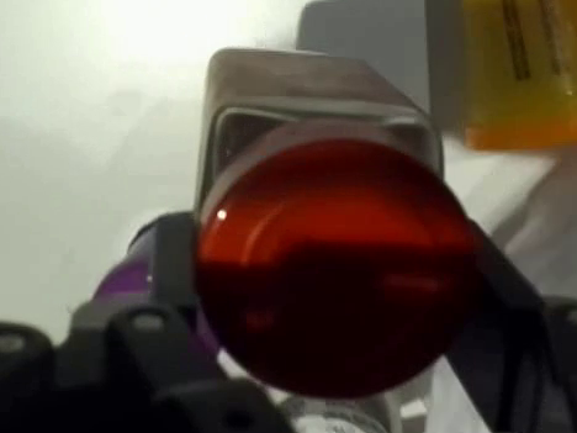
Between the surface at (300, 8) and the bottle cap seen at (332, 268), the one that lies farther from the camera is the surface at (300, 8).
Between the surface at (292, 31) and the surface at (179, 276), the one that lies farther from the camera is the surface at (292, 31).
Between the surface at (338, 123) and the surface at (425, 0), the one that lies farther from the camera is the surface at (425, 0).
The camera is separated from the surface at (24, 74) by 32.7 centimeters.
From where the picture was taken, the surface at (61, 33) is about 32.1 centimeters away.
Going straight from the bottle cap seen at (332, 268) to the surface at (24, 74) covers 21.6 centimeters.
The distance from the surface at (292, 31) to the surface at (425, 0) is 4.5 centimeters.
